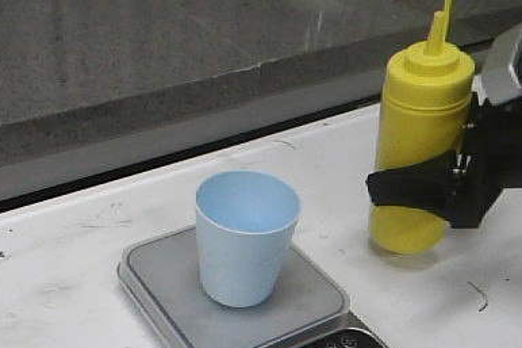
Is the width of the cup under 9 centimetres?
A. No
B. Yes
B
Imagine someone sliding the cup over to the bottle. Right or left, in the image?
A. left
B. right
B
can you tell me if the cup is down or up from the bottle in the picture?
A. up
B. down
B
